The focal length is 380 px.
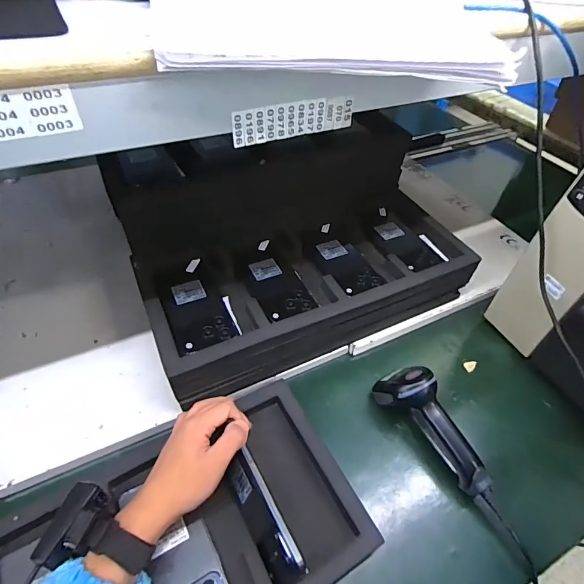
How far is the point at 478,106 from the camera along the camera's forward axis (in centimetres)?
127.9

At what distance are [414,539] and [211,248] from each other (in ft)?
1.50

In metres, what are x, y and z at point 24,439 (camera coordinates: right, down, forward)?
(-0.329, 0.181, 0.465)

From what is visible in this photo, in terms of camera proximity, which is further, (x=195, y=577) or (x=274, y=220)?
(x=274, y=220)

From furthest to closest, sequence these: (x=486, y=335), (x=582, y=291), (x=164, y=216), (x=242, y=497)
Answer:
(x=486, y=335) → (x=164, y=216) → (x=582, y=291) → (x=242, y=497)

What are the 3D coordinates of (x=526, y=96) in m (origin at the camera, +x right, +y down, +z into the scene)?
(0.737, -0.615, 1.189)

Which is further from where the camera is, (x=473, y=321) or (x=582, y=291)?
(x=473, y=321)

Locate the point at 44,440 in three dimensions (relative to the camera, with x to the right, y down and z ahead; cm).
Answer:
(-30.5, 18.3, 46.6)

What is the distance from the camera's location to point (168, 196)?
22.69 inches

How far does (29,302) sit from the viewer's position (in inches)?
24.47

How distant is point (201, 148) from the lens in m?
0.58

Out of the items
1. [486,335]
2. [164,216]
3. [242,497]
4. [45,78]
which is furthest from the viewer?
[486,335]

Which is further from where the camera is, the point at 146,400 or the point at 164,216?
the point at 164,216

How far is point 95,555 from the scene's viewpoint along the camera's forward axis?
33.2 centimetres

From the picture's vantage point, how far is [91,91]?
10.14 inches

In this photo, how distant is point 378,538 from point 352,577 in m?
0.05

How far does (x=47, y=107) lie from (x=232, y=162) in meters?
0.36

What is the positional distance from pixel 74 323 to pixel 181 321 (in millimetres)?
258

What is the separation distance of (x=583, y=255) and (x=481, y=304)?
8.56 inches

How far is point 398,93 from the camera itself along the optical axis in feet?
1.17

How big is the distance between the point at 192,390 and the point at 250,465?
0.12 m

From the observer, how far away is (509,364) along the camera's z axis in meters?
0.60

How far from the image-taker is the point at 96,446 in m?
0.46
